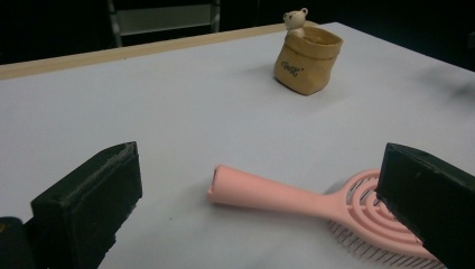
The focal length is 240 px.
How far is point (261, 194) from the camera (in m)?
0.188
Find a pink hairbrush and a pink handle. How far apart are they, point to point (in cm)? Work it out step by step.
Pink hairbrush: pixel (366, 229), depth ≈ 17.8 cm
Pink handle: pixel (240, 188), depth ≈ 18.6 cm
Offset in the image plane ≈ 9.7 cm
Depth offset = 18.6 - 17.8 = 0.8 cm
Straight-line distance = √(offset in the image plane² + depth offset²) = √(9.7² + 0.8²) = 9.7 cm
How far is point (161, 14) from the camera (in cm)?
168.0
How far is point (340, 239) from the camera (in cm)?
19.6
